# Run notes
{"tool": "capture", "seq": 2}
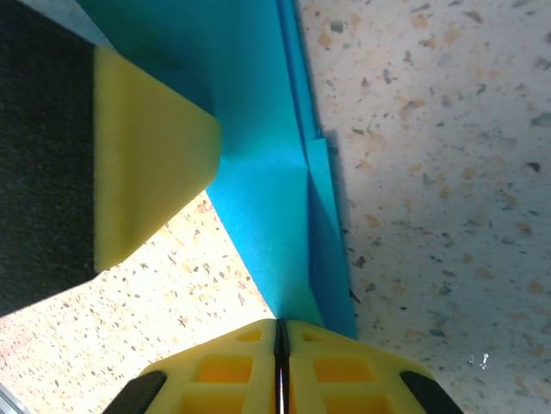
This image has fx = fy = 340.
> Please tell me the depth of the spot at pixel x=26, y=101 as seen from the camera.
About 4.3 cm.
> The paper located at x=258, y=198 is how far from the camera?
About 8.7 cm.
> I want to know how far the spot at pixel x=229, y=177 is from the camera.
About 9.0 cm.
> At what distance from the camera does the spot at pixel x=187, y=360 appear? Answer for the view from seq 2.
About 6.6 cm.
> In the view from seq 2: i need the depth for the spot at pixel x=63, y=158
About 4.7 cm.
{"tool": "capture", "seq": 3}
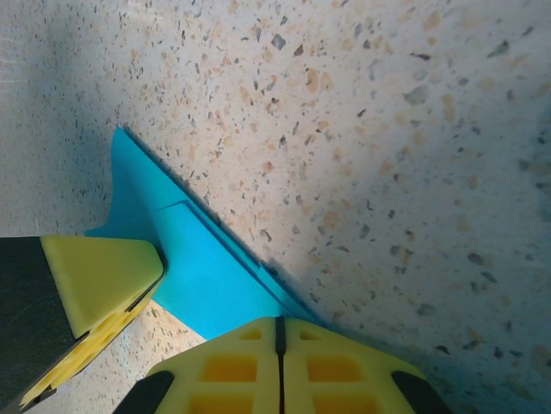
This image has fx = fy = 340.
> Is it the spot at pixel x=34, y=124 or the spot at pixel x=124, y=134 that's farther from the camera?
The spot at pixel x=34, y=124.
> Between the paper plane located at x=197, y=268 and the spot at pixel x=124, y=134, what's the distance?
About 7.2 cm.
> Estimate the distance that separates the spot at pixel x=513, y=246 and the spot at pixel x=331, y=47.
About 5.6 cm.
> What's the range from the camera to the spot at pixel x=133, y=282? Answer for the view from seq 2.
About 13.1 cm.
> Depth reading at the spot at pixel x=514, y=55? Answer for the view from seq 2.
About 5.8 cm.
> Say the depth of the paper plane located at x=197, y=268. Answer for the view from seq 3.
About 12.1 cm.
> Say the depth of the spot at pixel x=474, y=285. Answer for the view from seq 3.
About 6.3 cm.
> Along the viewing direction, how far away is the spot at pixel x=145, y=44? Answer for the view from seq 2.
About 9.0 cm.
